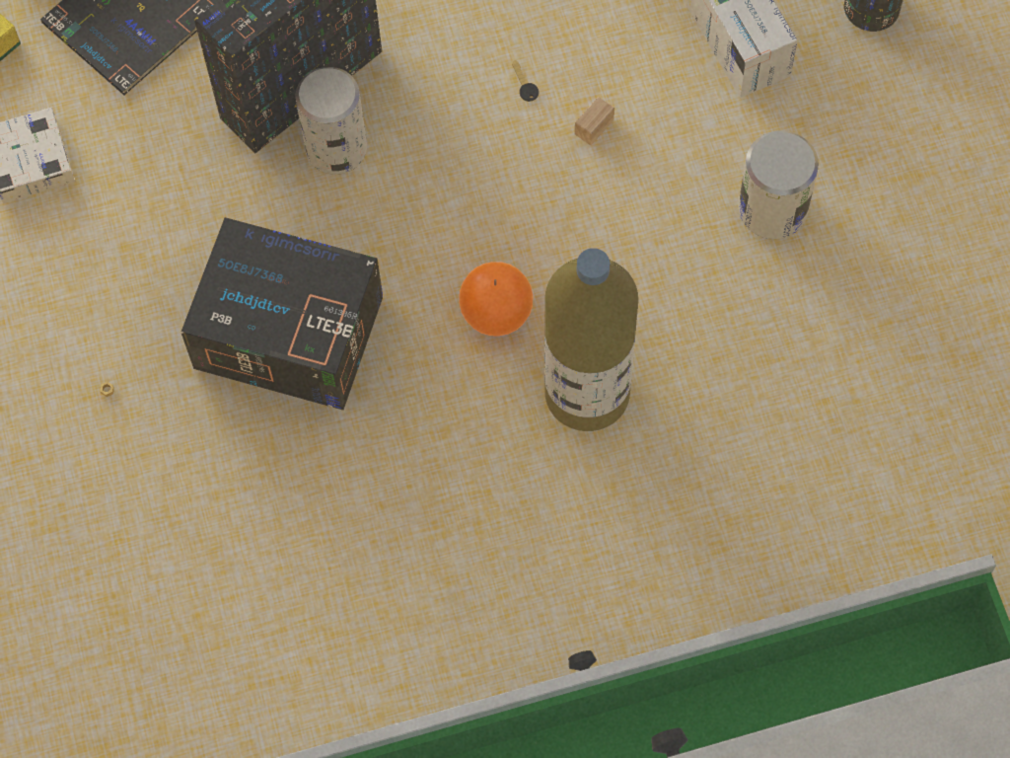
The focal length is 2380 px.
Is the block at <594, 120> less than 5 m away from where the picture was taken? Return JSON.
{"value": true}
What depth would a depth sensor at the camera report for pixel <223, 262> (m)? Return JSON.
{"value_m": 2.40}
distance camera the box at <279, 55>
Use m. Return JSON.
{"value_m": 2.44}
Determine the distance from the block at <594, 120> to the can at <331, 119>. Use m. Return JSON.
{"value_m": 0.29}
